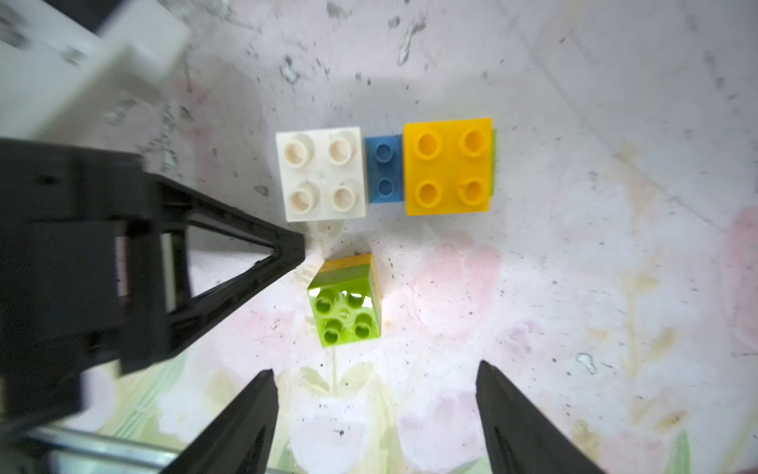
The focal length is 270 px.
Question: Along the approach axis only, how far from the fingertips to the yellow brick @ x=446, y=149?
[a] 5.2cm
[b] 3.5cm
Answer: [b]

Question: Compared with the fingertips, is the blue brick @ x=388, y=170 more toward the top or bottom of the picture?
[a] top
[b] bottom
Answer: [a]

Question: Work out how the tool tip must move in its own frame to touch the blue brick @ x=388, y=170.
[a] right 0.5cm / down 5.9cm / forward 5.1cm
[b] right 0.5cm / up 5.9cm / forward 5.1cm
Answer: [b]

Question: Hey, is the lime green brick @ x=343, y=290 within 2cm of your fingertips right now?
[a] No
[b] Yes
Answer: [a]

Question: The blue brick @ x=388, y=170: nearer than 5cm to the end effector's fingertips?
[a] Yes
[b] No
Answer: [b]

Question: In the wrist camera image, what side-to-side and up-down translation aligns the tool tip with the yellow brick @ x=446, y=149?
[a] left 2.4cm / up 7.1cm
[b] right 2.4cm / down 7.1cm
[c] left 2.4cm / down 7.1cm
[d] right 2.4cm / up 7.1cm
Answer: [d]

